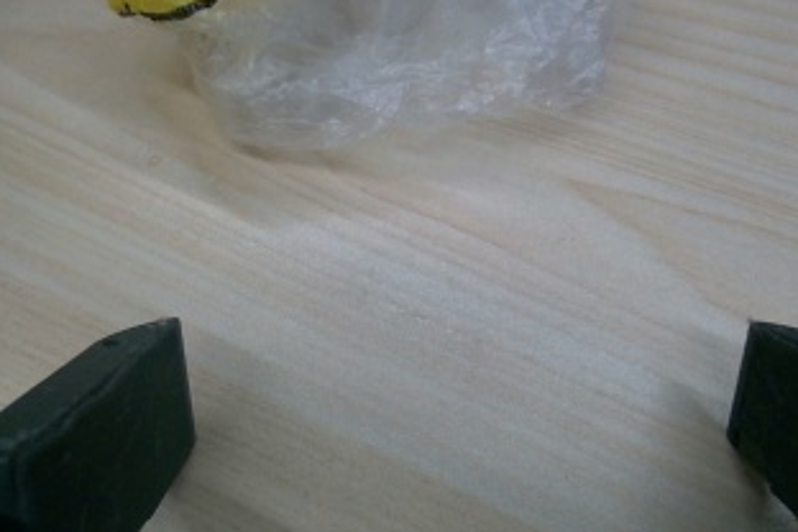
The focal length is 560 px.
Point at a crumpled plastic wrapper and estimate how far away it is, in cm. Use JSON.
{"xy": [405, 65], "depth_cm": 13.3}
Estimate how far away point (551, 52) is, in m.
0.129
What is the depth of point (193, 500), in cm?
9.1
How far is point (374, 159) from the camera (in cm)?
12.4
